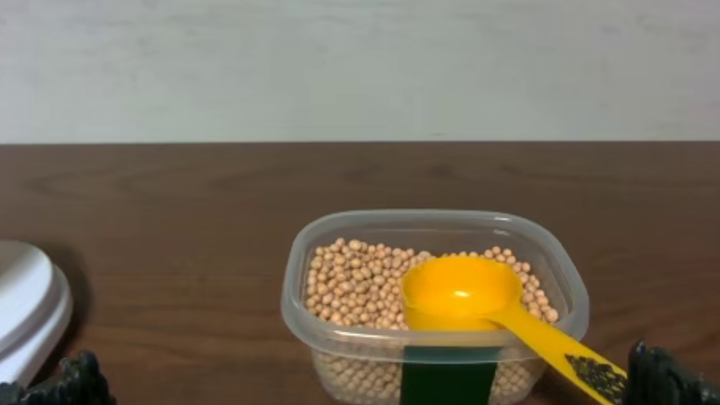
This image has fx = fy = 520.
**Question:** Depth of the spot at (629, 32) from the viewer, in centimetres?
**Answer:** 57.0 centimetres

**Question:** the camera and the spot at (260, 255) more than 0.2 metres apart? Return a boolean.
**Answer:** true

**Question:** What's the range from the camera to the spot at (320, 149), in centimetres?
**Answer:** 60.6 centimetres

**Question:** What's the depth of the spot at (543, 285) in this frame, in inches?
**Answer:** 11.5 inches

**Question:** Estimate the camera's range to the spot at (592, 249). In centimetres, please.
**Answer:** 42.0 centimetres

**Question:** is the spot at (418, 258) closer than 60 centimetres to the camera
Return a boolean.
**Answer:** true

